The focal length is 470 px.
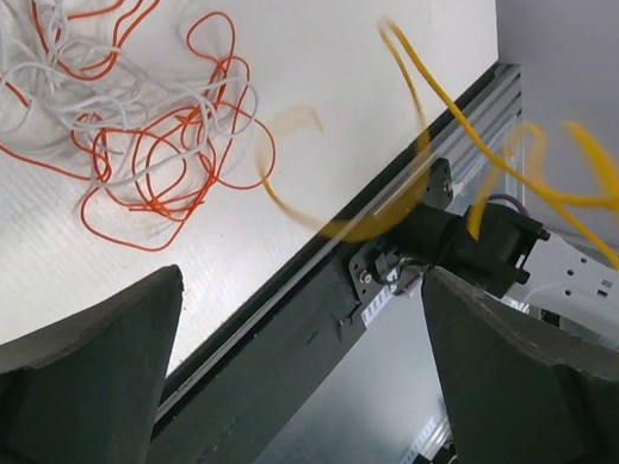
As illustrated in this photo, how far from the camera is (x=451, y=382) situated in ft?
0.396

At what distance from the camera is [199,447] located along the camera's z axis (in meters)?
0.416

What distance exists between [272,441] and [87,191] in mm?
337

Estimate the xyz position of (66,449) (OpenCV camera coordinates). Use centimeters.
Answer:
(-4.1, 3.7, 7.9)

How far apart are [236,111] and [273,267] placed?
146 millimetres

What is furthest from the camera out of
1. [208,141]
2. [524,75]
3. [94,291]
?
[524,75]

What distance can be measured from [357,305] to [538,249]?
19.7cm

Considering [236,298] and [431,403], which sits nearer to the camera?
[236,298]

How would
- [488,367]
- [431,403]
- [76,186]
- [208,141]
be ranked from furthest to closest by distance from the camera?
1. [431,403]
2. [208,141]
3. [76,186]
4. [488,367]

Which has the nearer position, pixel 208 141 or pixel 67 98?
pixel 67 98

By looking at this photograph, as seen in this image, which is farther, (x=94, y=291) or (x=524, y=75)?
(x=524, y=75)

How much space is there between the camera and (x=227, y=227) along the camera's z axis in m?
0.371

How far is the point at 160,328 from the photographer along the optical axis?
0.126 m

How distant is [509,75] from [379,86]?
30.4cm

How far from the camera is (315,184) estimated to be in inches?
16.87

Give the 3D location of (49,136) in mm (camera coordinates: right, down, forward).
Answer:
(-146, -54, 259)

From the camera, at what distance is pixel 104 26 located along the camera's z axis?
10.35 inches

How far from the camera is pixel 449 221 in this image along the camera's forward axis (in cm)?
49.3

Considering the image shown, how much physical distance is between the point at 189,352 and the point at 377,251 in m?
0.234

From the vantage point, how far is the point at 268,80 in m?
0.357

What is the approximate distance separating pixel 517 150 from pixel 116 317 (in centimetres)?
74.6

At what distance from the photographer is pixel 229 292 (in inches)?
15.45

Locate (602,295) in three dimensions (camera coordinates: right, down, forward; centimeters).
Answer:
(25.4, 5.5, 40.5)
